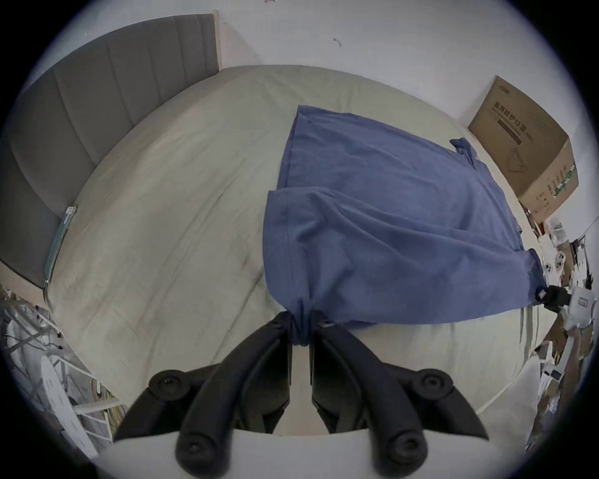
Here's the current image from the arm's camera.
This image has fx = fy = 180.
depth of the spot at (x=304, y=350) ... 11.9 cm
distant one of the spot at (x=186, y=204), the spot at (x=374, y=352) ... the spot at (x=186, y=204)
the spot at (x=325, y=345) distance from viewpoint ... 7.2 cm
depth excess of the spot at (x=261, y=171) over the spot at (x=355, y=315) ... 6.7 cm
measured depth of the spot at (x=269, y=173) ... 19.8 cm
